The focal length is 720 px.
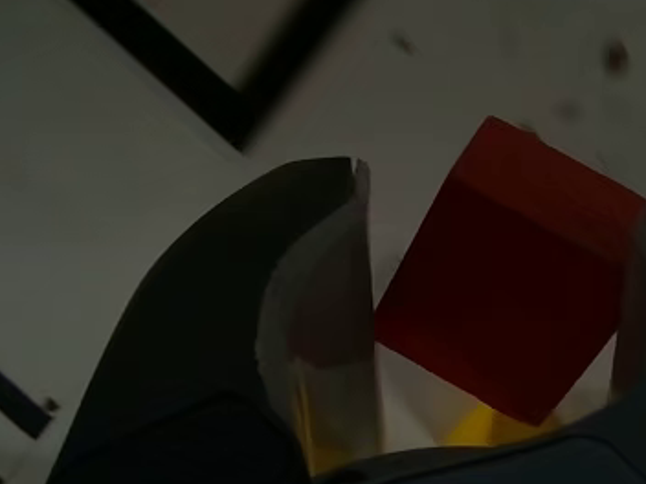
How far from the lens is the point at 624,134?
0.232m

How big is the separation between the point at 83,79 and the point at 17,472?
205 millimetres

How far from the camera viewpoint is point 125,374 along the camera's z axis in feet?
0.256

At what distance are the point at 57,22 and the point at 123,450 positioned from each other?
25.8 centimetres

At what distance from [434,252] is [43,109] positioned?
24.1 cm

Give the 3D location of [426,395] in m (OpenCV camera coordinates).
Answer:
(0.041, 0.061, 0.284)

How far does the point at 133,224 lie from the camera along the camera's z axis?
0.304m

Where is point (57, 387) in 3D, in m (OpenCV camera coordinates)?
(-0.124, 0.068, 0.344)

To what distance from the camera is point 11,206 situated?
32.2cm

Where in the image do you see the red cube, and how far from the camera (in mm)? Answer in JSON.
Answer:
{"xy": [512, 274], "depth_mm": 105}

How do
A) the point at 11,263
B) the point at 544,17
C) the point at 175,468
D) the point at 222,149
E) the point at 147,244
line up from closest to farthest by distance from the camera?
1. the point at 175,468
2. the point at 544,17
3. the point at 222,149
4. the point at 147,244
5. the point at 11,263

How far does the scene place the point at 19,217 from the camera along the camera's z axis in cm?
32.3

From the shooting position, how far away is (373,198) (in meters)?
0.267

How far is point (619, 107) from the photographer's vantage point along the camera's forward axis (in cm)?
23.0

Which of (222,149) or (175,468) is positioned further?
(222,149)

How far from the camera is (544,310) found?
0.345 feet

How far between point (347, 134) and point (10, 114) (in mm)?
149

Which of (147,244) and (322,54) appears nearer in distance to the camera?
(322,54)
